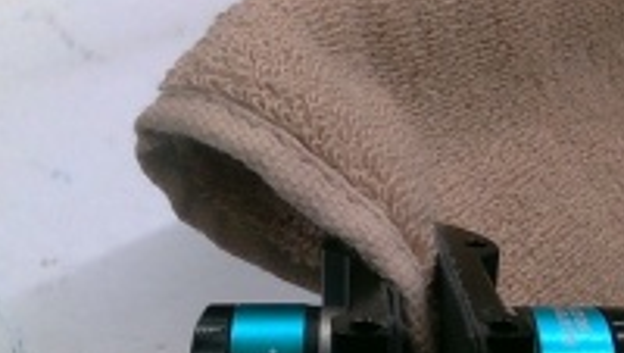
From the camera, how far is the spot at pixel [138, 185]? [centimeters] 22.7 centimeters.
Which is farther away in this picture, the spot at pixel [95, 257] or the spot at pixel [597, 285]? The spot at pixel [95, 257].
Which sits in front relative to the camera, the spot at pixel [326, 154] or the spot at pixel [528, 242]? The spot at pixel [326, 154].
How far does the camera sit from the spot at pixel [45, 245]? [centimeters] 20.7 centimeters.
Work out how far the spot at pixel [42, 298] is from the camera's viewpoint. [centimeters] 19.3 centimeters.
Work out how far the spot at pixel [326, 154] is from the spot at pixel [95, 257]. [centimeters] 13.1 centimeters.
